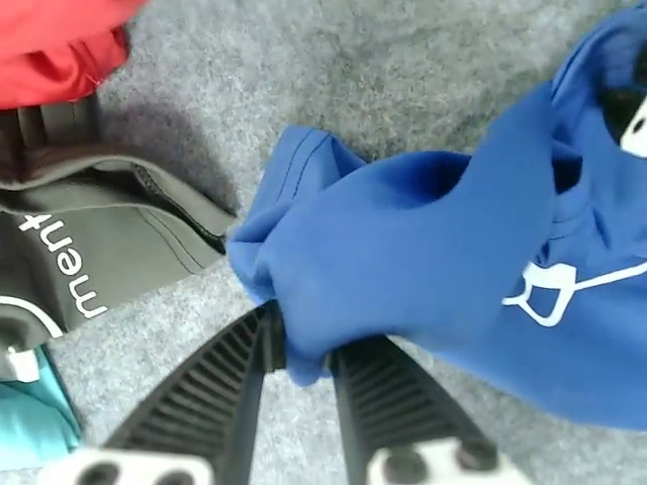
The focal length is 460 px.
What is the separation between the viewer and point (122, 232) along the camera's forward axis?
0.689 feet

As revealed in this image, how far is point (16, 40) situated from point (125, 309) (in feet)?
0.437

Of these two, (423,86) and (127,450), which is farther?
(423,86)

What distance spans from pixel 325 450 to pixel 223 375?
0.515 feet

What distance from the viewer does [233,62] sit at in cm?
20.3

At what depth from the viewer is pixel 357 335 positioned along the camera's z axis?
0.115 m

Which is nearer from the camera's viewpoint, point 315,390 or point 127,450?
point 127,450

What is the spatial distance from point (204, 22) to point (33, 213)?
108mm

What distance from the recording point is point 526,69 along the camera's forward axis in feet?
0.635

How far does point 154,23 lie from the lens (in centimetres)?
20.4

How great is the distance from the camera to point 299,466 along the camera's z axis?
0.780ft

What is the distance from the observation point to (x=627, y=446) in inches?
8.68

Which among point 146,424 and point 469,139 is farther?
point 469,139

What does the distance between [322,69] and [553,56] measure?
0.317ft

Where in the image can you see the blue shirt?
(436,252)

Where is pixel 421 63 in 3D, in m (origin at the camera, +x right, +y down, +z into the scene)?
(0.043, -0.078, 0.197)

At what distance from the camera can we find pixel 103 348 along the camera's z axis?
23.4 centimetres

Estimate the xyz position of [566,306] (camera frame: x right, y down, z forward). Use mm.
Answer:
(101, 26, 189)
